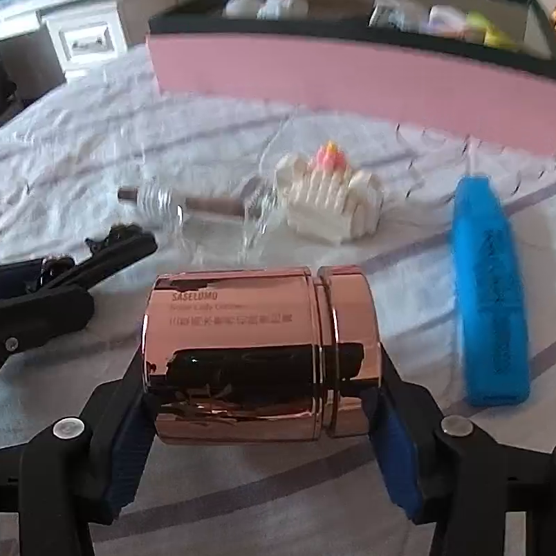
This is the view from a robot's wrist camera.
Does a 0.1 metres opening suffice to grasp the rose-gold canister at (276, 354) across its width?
Yep.

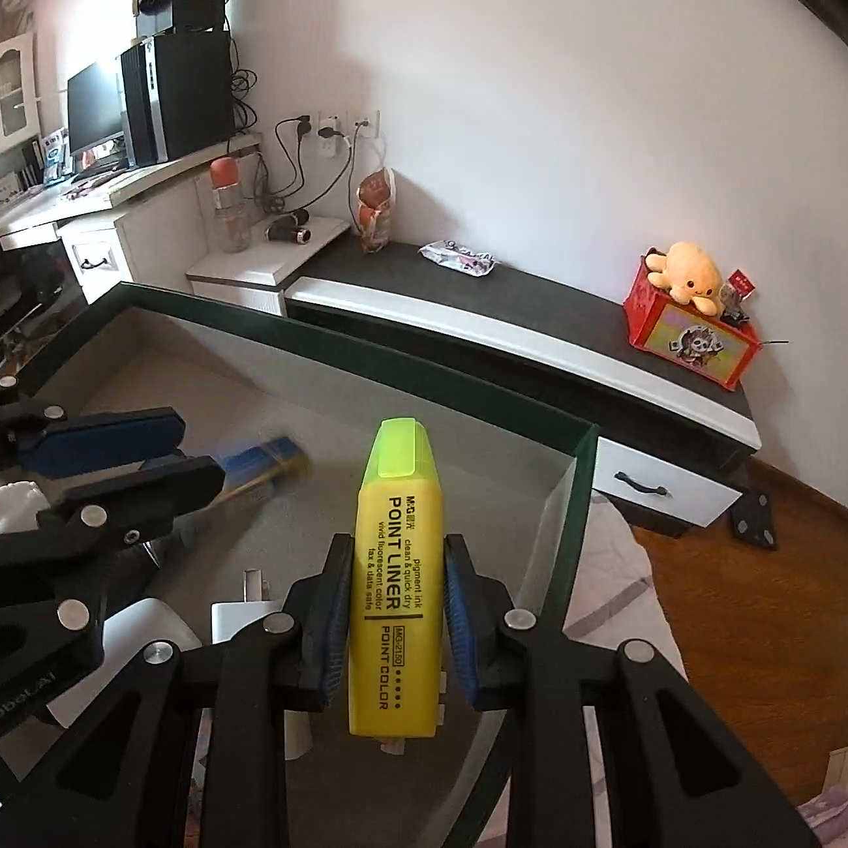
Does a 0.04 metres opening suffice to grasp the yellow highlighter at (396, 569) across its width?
Yep.

